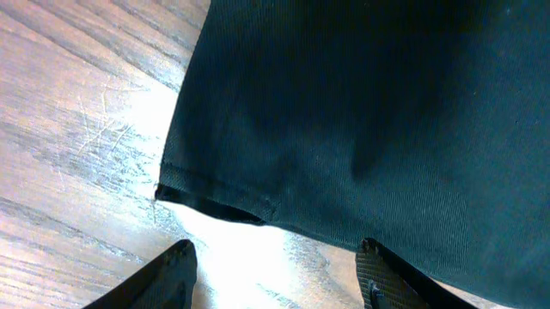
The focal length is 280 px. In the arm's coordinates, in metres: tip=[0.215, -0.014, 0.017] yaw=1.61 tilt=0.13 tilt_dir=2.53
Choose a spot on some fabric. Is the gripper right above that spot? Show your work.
Fabric: at (359, 129)
Spot straight below the gripper: (270, 214)
Gap right in the picture ≈ 0.034 m
Gap up in the picture ≈ 0.037 m
Picture right, in the arm's axes = (cos(yaw), sin(yaw)) = (cos(1.61), sin(1.61)) = (-0.039, 0.999)
Picture up, in the arm's axes = (-sin(yaw), cos(yaw)) = (-0.999, -0.039)
Move = gap right × picture right + gap up × picture up = 0.034 × (-0.039, 0.999) + 0.037 × (-0.999, -0.039) = (-0.038, 0.033) m
Target = tip + move = (0.215, -0.014) + (-0.038, 0.033) = (0.177, 0.019) m
Distance to move = √((-0.038)² + 0.033²) = 0.050 m
Lined up (within 0.02 m)? 0.050 ≥ 0.02, so no
